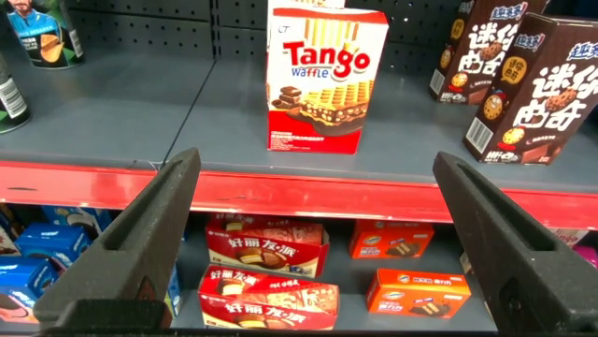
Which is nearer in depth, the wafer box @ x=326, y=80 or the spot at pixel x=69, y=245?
wafer box @ x=326, y=80

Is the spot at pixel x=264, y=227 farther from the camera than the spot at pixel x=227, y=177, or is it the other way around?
spot at pixel x=264, y=227

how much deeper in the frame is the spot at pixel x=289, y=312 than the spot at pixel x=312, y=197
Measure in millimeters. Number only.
191

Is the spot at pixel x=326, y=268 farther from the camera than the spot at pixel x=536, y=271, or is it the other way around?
spot at pixel x=326, y=268

